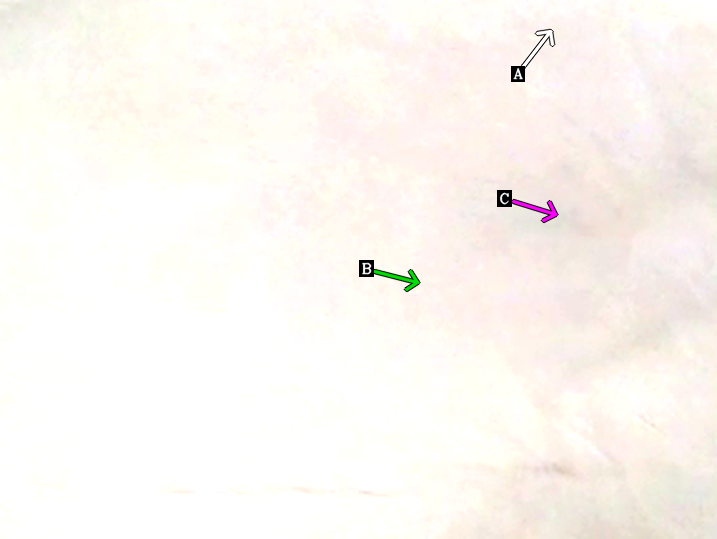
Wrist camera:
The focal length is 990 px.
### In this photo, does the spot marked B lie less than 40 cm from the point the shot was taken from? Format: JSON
{"answer": true}

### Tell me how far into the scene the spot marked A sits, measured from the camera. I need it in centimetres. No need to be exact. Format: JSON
{"answer_cm": 27}

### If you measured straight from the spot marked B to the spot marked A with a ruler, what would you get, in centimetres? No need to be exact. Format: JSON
{"answer_cm": 8}

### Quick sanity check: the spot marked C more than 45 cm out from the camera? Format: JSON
{"answer": false}

